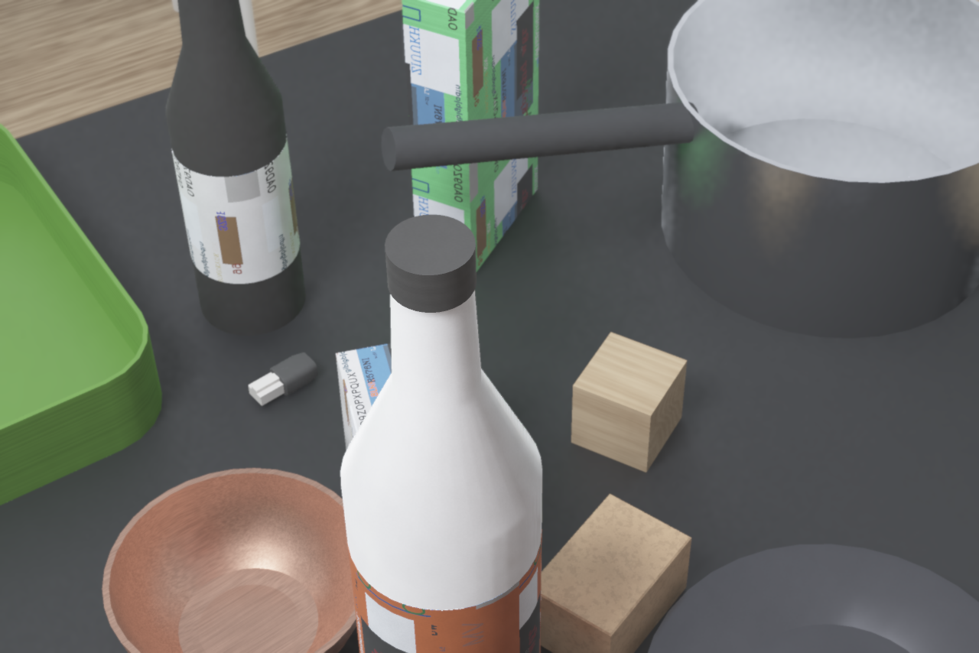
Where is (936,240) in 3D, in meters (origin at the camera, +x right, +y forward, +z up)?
(0.236, 0.921, 0.045)

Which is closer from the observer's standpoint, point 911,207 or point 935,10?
point 911,207

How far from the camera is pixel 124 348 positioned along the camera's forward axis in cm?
96.2

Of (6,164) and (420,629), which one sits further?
(6,164)

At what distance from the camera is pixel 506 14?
0.924m

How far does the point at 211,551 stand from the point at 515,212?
0.297m

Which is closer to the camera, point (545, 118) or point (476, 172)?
point (545, 118)

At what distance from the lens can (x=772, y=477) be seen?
0.894 m

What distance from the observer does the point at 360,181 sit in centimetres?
106.5

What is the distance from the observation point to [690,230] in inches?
38.41

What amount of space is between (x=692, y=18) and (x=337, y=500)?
35.9 centimetres

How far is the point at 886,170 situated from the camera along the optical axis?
1059 mm

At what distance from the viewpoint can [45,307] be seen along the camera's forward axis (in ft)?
3.234

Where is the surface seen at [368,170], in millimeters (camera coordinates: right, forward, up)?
(-75, 1073, 96)

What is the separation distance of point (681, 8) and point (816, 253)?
0.326 metres

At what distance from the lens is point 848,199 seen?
89.0 centimetres

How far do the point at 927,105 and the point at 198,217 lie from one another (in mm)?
447
